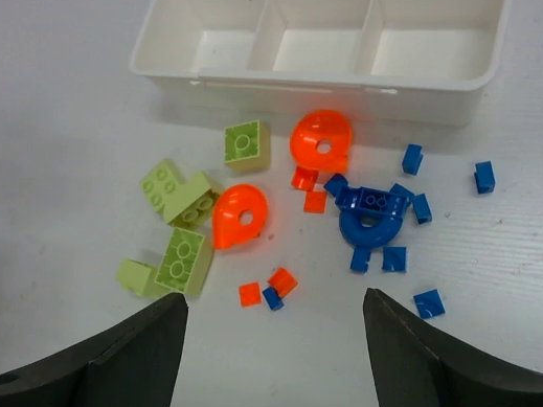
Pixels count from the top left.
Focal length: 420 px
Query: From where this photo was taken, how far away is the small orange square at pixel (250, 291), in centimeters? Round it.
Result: The depth is 32 centimeters.
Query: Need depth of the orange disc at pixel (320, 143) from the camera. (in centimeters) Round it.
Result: 32 centimeters, roughly.
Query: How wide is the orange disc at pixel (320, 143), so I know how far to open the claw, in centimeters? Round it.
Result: Close to 5 centimeters.
